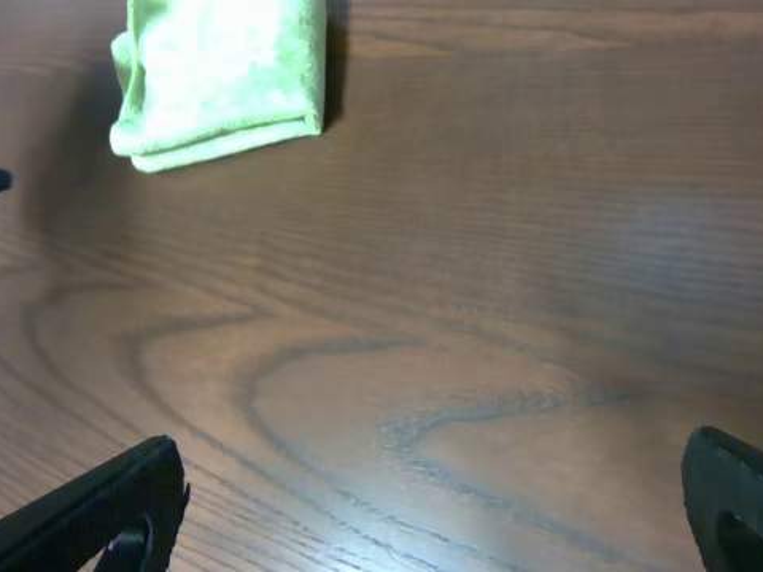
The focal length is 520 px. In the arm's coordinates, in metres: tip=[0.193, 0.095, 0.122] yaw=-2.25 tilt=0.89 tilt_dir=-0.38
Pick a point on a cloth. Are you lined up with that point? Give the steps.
Cloth: pixel (220, 57)
Going straight down, the gripper lands at: (534, 492)
Error right in the picture ≈ -0.169 m
Error up in the picture ≈ 0.252 m
Picture right, in the arm's axes = (cos(yaw), sin(yaw)) = (cos(-2.25), sin(-2.25)) = (-0.628, -0.778)
Picture up, in the arm's axes = (-sin(yaw), cos(yaw)) = (0.778, -0.628)
Move = error right * picture right + error up * picture up = -0.169 * (-0.628, -0.778) + 0.252 * (0.778, -0.628) = (0.302, -0.027) m
Goal = tip + move = (0.193, 0.095) + (0.302, -0.027) = (0.495, 0.068) m
Length of the move = sqrt(0.302^2 + (-0.027)^2) = 0.303 m
Lined up (within 0.02 m)? 0.303 >= 0.02, so no
